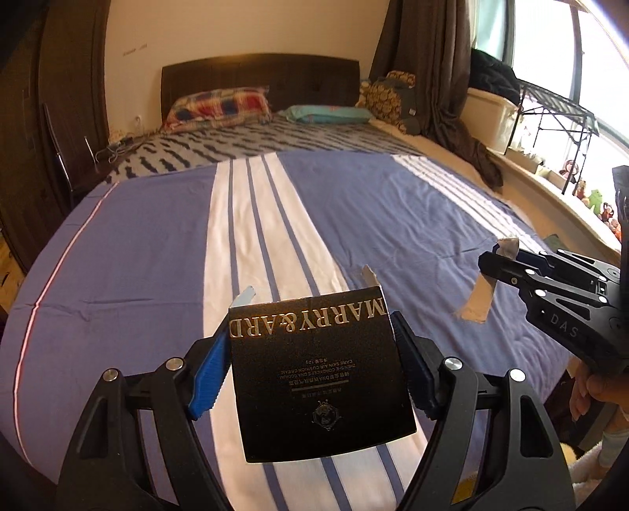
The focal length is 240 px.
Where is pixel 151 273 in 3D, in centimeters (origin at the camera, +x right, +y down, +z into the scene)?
(-26.2, 3.2, 32.4)

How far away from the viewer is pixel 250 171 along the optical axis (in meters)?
0.644

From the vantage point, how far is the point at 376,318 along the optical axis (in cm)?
9.5

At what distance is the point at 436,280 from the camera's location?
343mm

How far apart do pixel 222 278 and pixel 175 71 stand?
1731 mm

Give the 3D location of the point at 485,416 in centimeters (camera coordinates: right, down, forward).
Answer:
(19.5, 18.8, 17.8)

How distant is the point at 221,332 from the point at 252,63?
5.989ft

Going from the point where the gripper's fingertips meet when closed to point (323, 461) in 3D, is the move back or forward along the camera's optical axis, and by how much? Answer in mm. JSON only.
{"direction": "forward", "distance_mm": 29}

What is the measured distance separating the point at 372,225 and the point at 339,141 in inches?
27.58

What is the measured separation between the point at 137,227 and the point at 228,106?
1060 mm

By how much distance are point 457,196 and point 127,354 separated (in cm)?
85.5

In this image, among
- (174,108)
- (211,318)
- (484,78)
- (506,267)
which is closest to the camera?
(506,267)

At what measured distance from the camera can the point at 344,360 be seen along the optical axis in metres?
0.086

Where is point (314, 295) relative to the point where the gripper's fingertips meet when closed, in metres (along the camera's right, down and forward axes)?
(-0.001, 0.021, 0.189)

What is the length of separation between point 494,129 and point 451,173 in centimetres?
54.7

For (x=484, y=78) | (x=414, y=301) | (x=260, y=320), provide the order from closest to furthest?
1. (x=260, y=320)
2. (x=414, y=301)
3. (x=484, y=78)

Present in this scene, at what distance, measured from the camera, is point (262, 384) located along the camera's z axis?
8.0 centimetres

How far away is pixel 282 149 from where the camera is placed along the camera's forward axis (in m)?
0.823

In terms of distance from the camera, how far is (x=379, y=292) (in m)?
0.101

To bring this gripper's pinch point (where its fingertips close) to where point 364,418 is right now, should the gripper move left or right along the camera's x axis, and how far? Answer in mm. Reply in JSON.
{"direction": "right", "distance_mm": 18}

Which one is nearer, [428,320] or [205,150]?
[428,320]

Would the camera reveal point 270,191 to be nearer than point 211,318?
No

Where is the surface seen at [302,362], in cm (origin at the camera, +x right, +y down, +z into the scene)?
(-0.5, 4.1, 8.5)

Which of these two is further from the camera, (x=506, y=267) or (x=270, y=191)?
(x=270, y=191)

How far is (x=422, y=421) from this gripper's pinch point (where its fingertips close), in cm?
18.3

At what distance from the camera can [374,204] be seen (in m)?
0.528

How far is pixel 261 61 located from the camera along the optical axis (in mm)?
1264
